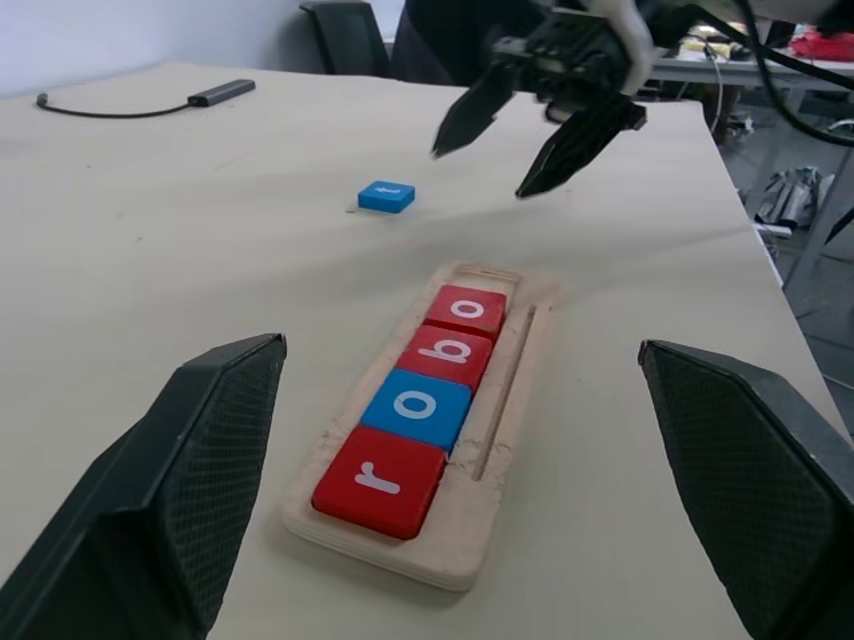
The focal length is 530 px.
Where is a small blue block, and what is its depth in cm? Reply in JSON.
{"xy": [416, 407], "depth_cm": 17.2}
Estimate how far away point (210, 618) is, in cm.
6.8
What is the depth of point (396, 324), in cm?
23.6
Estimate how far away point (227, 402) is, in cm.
7.2
